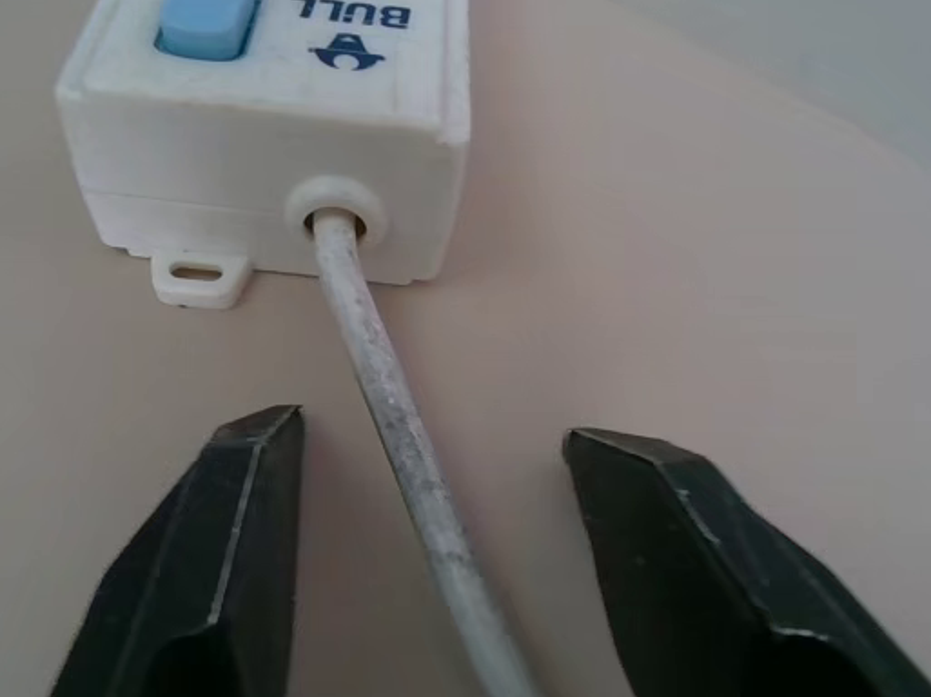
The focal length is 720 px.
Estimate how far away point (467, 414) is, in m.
0.119
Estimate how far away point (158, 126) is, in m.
0.106
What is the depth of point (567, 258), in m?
0.141
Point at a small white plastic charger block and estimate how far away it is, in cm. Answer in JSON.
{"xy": [207, 160], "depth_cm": 11.0}
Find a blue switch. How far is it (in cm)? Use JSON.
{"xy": [207, 9], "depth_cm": 10.8}
